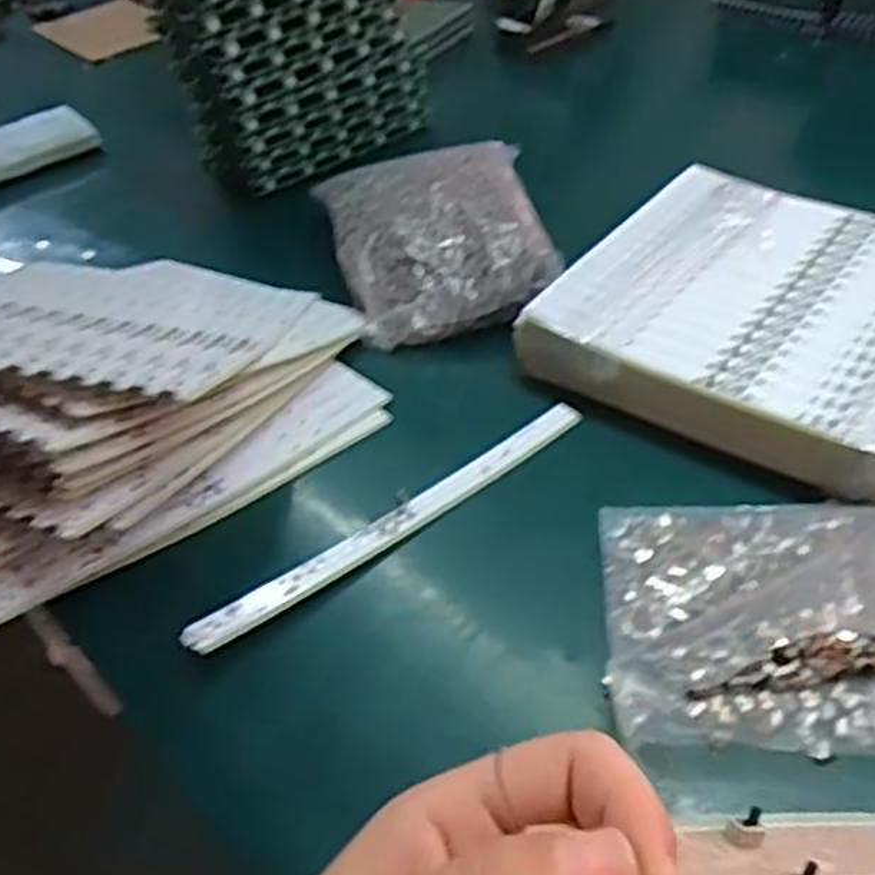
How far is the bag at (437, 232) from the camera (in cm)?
74.0
